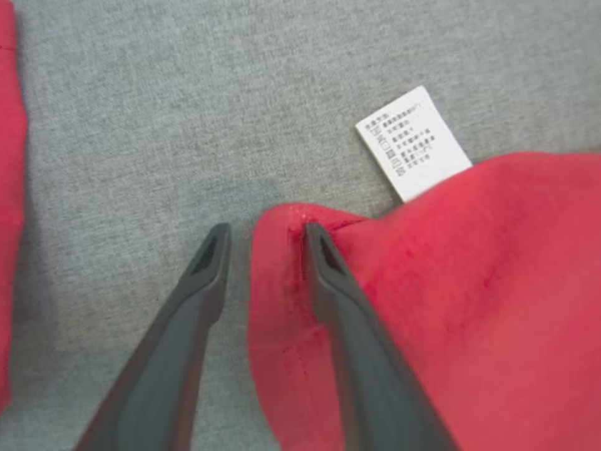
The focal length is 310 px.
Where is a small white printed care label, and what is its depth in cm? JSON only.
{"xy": [404, 132], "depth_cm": 10.5}
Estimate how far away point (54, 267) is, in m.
0.11
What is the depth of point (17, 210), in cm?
9.6
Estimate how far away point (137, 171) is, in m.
0.10
